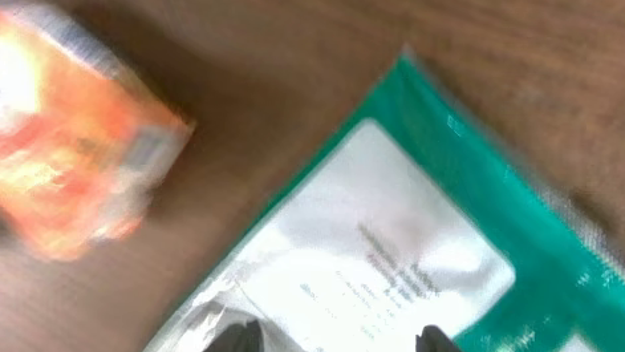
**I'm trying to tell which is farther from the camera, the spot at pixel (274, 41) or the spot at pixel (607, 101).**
spot at pixel (274, 41)

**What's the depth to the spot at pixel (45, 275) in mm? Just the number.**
170

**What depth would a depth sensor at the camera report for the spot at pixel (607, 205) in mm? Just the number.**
116

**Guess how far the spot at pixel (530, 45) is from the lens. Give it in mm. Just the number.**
119

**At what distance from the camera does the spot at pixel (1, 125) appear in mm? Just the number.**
136

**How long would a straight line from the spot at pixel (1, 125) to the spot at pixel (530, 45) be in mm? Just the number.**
159

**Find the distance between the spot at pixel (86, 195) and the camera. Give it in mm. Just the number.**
119

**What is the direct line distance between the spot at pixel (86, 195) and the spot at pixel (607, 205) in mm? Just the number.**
144

